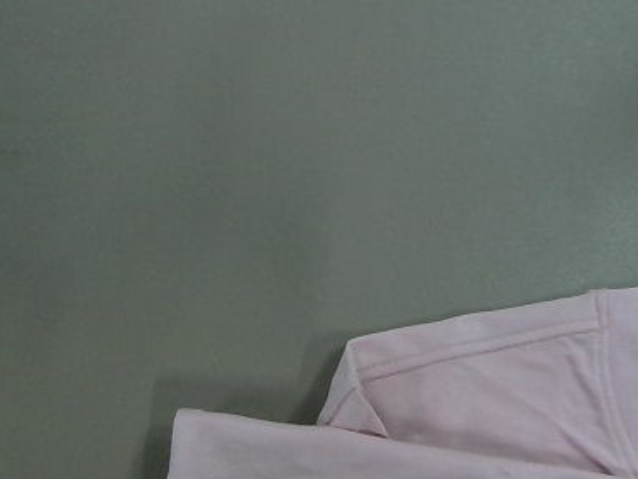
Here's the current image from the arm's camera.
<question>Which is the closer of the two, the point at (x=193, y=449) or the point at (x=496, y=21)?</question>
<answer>the point at (x=193, y=449)</answer>
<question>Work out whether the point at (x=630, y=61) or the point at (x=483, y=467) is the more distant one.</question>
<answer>the point at (x=630, y=61)</answer>
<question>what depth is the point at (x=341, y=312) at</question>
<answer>29.3 centimeters</answer>
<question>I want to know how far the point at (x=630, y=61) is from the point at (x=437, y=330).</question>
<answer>15.3 centimeters</answer>
